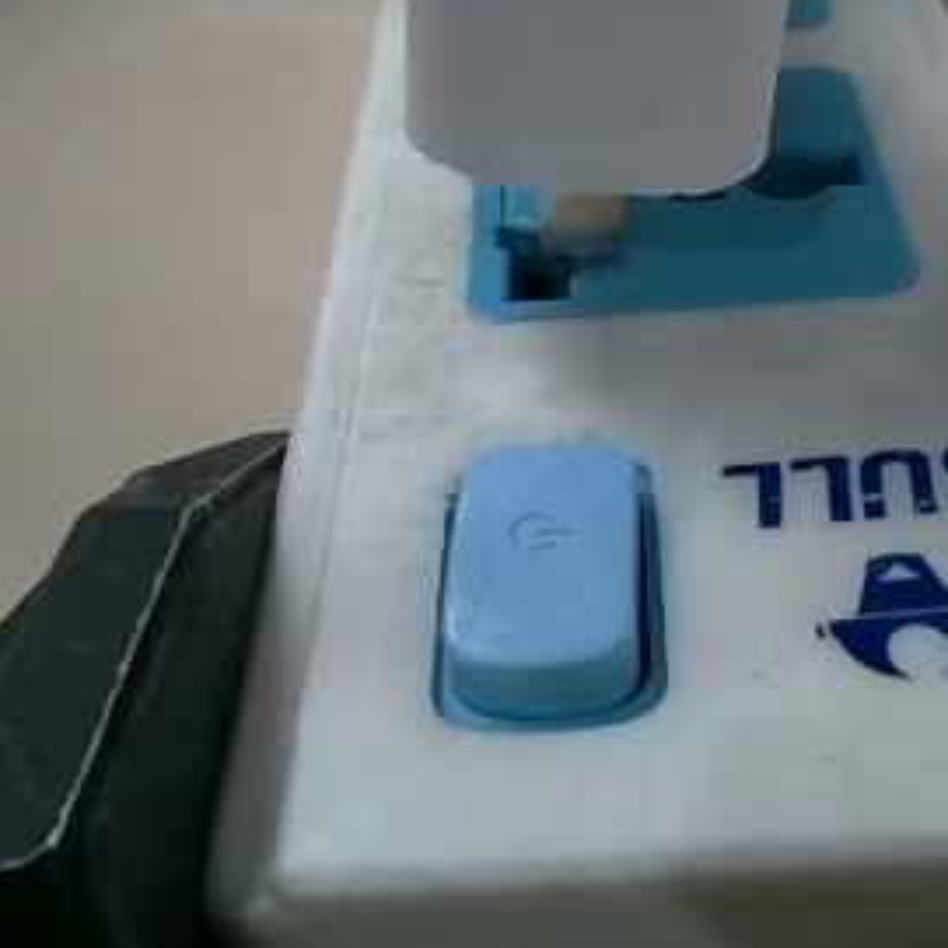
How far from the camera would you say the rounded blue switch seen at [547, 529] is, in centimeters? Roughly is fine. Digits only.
8

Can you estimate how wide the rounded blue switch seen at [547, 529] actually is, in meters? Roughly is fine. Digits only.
0.01

